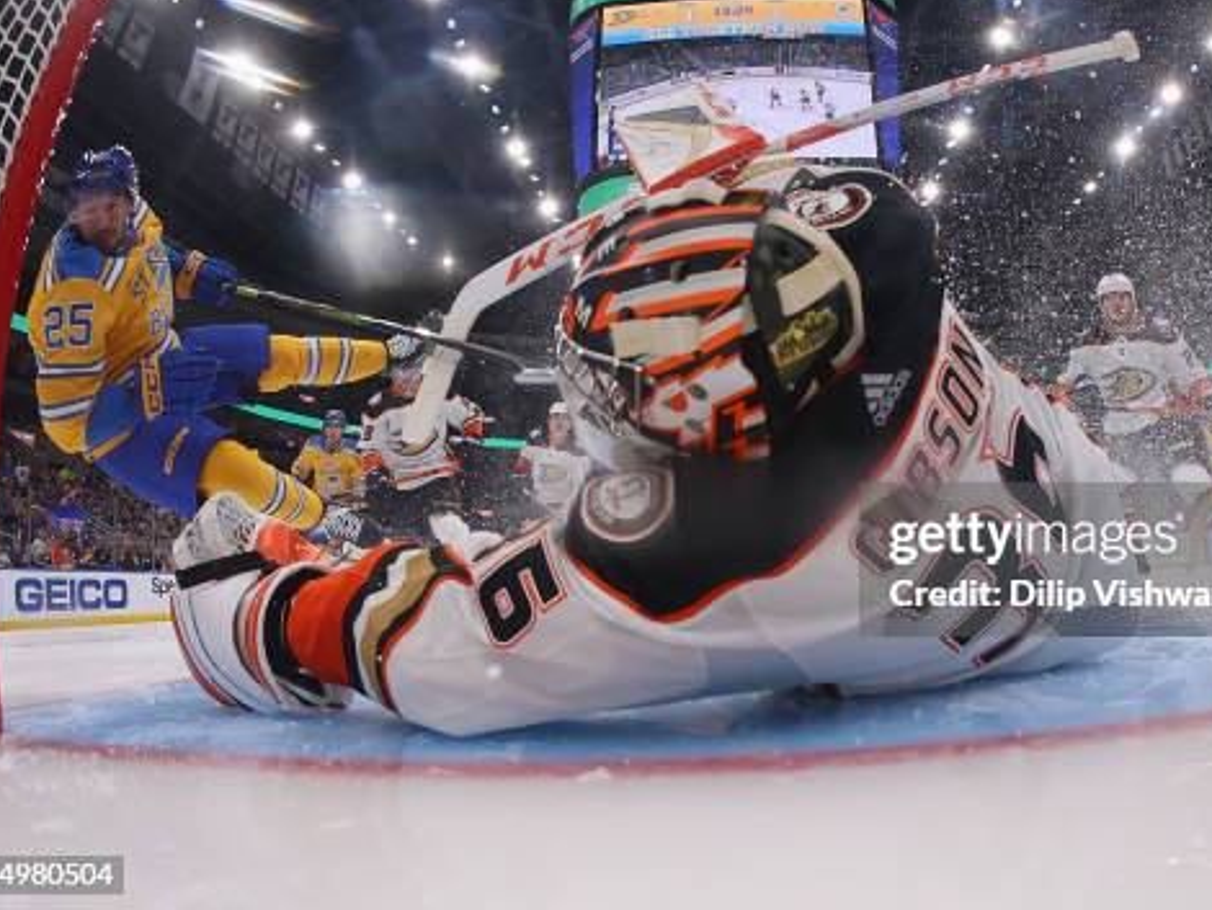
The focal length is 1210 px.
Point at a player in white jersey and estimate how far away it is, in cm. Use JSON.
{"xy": [700, 493], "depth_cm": 135.4}
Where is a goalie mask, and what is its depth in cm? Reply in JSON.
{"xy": [705, 328], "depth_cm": 123.0}
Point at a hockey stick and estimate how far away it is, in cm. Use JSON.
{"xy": [692, 171], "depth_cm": 141.1}
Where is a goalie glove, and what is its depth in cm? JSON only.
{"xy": [241, 614], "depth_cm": 156.7}
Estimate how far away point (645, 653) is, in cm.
137.5
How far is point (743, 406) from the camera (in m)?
1.264
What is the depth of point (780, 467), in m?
1.356
